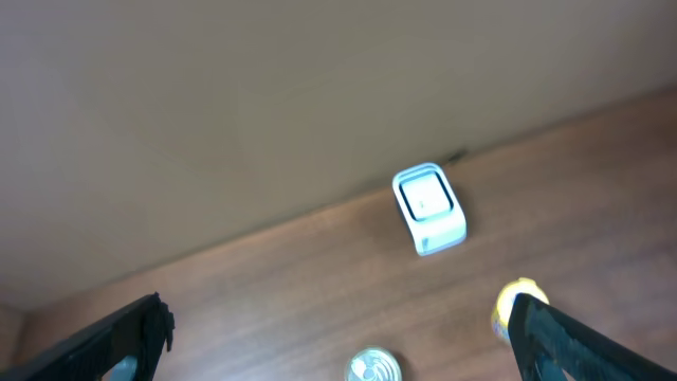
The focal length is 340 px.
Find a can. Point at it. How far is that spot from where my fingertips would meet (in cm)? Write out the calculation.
Where the fingertips would meet: at (335, 312), depth: about 9.5 cm
Can: at (372, 365), depth: about 47.1 cm
Forward = object depth - fingertip depth = 47.1 - 9.5 = 37.6 cm
Right of the fingertips: about 4.8 cm
Down from the fingertips: about 20.7 cm
Total distance = sqrt(forward^2 + right^2 + down^2) = sqrt(37.6^2 + 4.8^2 + 20.7^2) = 43.2 cm
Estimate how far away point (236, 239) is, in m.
0.704
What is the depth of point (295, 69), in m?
0.470
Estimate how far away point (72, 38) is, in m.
0.374
